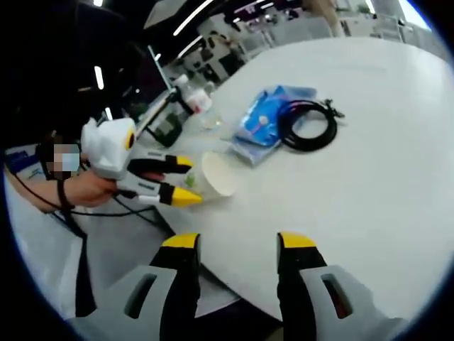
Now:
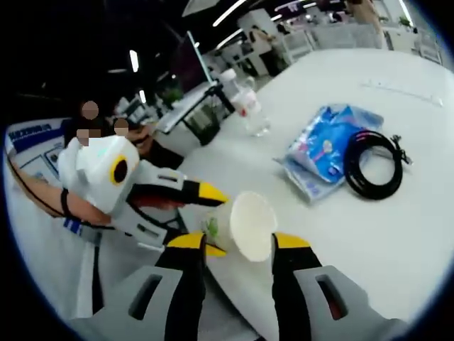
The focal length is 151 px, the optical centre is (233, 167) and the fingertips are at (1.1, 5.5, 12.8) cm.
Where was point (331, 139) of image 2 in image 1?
[266, 114]
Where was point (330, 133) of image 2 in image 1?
[265, 110]
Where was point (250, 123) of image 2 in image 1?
[205, 118]
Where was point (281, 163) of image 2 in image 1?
[228, 141]
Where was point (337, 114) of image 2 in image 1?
[270, 94]
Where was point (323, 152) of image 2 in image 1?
[260, 125]
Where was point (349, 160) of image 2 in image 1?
[282, 126]
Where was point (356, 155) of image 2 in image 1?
[288, 121]
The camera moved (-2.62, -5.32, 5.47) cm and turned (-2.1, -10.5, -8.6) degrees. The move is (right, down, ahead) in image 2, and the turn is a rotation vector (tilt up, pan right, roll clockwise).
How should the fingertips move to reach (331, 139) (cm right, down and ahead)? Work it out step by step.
In image 1: (266, 114)
Lens distortion: large, but it has little effect on this depth
Without the rotation = (266, 114) rotated by (2.1, 10.5, 8.6) degrees = (306, 112)
Disparity in y = 112 - 139 = -27 px
Pixels from centre = 112 - 167 = -55 px
Depth = (focal length * move down - pixels from centre * move ahead) / disparity = (151 * (-5.32) - (-55) * 5.47) / (-27) = (-803.32 - (-300.85)) / (-27) = -502.47 / (-27) = 18.6 cm
Right of the camera ≈ 14.5 cm
Down from the camera ≈ -4.1 cm
From the fingertips = (right, down, depth) - fingertips = (14.5, -4.1, 18.6) - (1.1, 5.5, 12.8) = (13.4, -9.6, 5.8) cm
Between the fingers? no
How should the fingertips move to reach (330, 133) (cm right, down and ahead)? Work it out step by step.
In image 1: (265, 110)
Lens distortion: large, but it has little effect on this depth
Without the rotation = (265, 110) rotated by (2.1, 10.5, 8.6) degrees = (306, 108)
Disparity in y = 108 - 133 = -25 px
Pixels from centre = 108 - 167 = -59 px
Depth = (focal length * move down - pixels from centre * move ahead) / disparity = (151 * (-5.32) - (-59) * 5.47) / (-25) = (-803.32 - (-322.73)) / (-25) = -480.59 / (-25) = 19.2 cm
Right of the camera ≈ 14.9 cm
Down from the camera ≈ -5.1 cm
From the fingertips = (right, down, depth) - fingertips = (14.9, -5.1, 19.2) - (1.1, 5.5, 12.8) = (13.8, -10.6, 6.4) cm
Between the fingers? no
